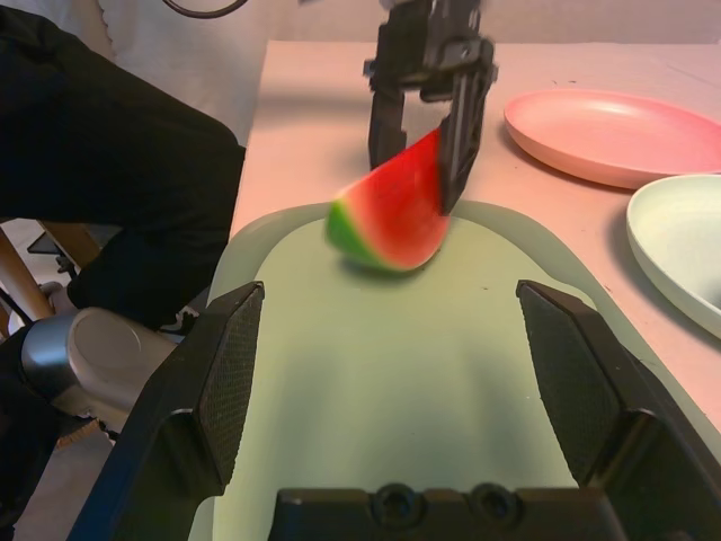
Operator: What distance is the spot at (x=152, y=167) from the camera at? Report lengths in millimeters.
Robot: Maybe 511 mm.
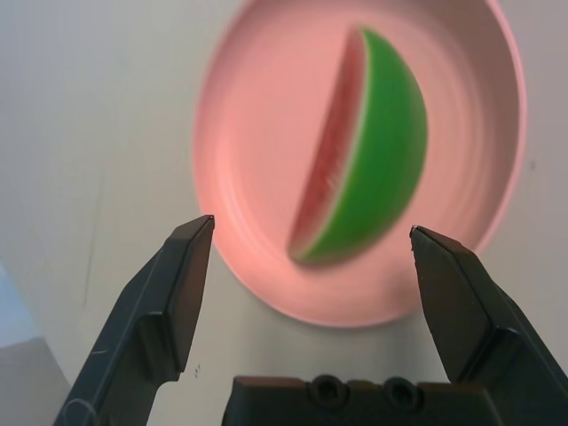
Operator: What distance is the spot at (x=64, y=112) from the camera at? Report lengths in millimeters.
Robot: Maybe 429 mm.
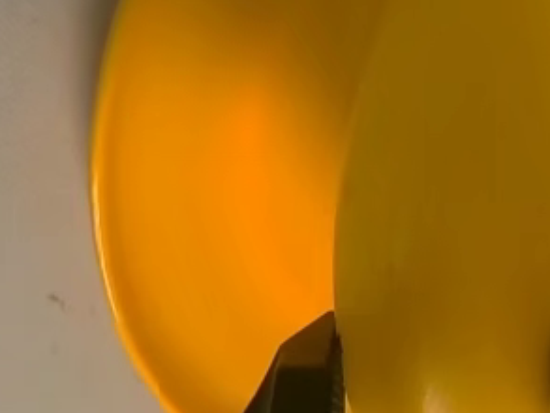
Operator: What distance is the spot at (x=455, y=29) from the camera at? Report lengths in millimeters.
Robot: Maybe 101 mm.
